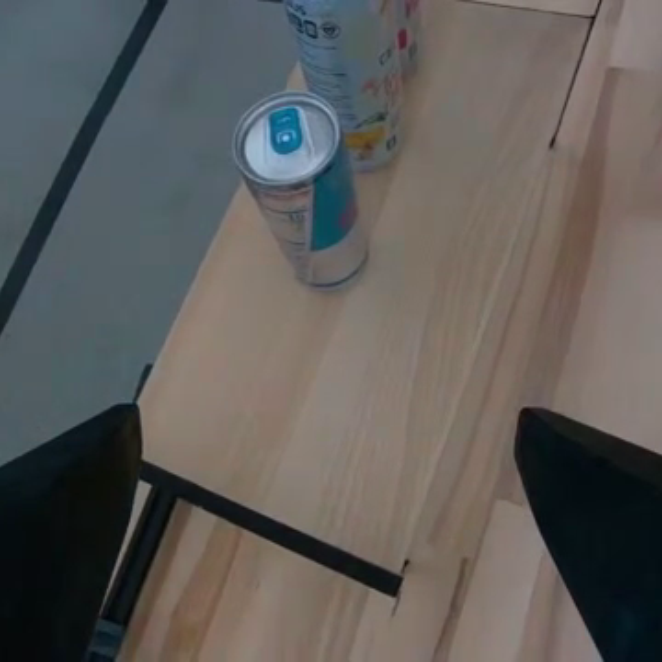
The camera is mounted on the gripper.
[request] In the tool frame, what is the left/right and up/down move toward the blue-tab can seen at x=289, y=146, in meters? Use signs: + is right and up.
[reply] -0.012, 0.045
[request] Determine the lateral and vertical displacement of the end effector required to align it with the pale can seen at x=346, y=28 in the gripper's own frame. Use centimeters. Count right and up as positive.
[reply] 1.6, 9.8
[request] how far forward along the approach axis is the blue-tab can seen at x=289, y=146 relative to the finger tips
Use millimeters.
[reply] 193
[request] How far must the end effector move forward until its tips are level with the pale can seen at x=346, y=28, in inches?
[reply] 8.7
